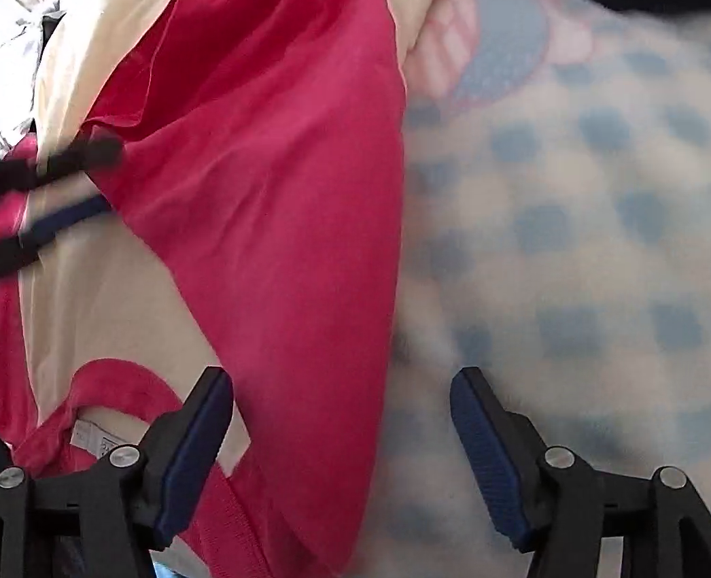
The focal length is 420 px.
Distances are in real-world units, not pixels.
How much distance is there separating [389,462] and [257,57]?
0.608ft

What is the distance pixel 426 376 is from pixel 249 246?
0.247 feet

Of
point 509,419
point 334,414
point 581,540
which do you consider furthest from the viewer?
point 334,414

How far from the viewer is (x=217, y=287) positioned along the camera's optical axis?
150 mm

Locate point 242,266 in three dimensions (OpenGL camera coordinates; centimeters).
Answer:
(-4.0, 0.8, -14.5)

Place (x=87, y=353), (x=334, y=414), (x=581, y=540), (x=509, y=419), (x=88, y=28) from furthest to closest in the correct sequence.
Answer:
(x=88, y=28) > (x=87, y=353) > (x=334, y=414) > (x=509, y=419) > (x=581, y=540)

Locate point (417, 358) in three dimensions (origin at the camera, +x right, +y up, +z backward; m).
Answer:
(0.018, -0.020, -0.120)

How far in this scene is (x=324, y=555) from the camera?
110 mm

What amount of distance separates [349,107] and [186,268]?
0.090 m

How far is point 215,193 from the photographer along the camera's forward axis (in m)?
0.157

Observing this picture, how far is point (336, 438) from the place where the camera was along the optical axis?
11.5cm

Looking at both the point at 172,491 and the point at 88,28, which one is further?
the point at 88,28

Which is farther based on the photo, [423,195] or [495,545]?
[423,195]

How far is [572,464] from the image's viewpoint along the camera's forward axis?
0.073 metres

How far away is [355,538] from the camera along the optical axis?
112 mm

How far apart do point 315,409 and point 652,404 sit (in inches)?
3.67

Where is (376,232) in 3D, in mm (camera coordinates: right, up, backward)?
(6, 17, -126)

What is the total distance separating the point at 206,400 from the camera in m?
0.099

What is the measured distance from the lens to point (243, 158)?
152 millimetres

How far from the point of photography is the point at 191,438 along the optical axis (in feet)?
0.282

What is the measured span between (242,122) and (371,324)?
110 mm

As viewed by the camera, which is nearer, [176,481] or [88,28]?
[176,481]
